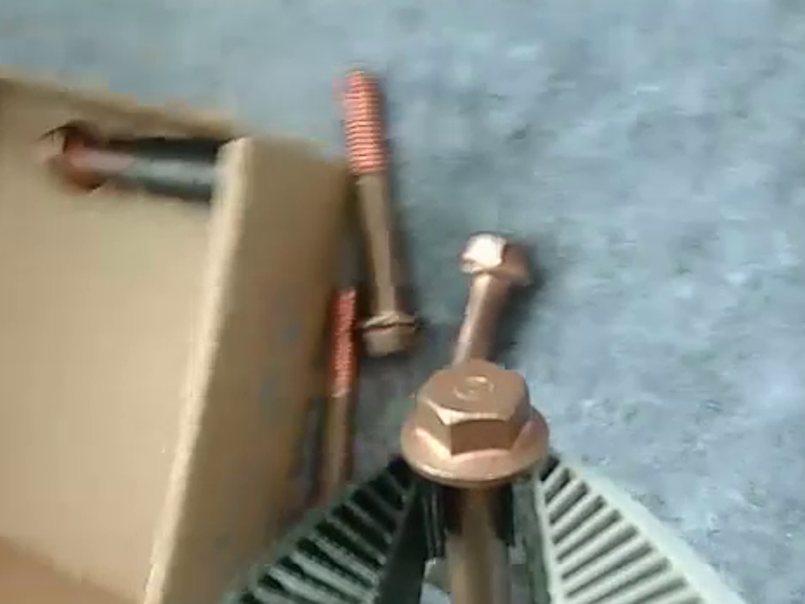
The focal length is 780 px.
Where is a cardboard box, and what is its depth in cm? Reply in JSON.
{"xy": [134, 334], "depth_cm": 23.7}
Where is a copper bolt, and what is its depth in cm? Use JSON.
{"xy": [387, 325], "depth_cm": 20.2}
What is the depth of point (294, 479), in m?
0.225
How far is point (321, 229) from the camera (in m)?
0.201
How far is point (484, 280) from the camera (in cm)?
19.4
